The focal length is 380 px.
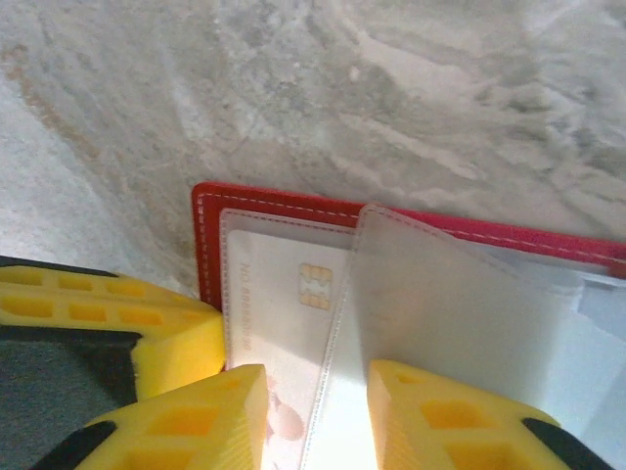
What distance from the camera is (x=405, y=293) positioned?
0.086m

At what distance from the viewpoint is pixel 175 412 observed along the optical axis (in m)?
0.071

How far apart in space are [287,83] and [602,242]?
0.243ft

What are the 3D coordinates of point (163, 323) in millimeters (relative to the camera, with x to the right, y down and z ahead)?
(-39, 23, 97)

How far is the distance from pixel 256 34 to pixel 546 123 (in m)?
0.068

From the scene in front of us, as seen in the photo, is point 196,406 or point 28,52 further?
point 28,52

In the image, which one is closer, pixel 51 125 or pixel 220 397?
pixel 220 397

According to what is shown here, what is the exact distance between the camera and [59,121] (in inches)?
5.56

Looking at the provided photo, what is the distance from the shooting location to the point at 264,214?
100 mm

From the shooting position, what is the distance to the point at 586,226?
0.071 metres

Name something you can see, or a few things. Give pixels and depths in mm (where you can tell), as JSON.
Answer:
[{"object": "pale chipped credit card", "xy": [293, 294], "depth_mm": 100}, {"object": "card holder", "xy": [411, 294], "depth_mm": 85}, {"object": "clear plastic sleeve", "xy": [440, 304]}]

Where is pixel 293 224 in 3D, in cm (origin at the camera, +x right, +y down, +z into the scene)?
(-0.5, -0.3, 9.6)

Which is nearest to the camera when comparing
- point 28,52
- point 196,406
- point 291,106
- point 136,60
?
point 196,406

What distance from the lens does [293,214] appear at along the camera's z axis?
96mm

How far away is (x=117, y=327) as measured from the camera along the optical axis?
8.6 cm

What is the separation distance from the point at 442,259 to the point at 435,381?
25 millimetres

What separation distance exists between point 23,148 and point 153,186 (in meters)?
0.078

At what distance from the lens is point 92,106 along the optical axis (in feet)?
0.425
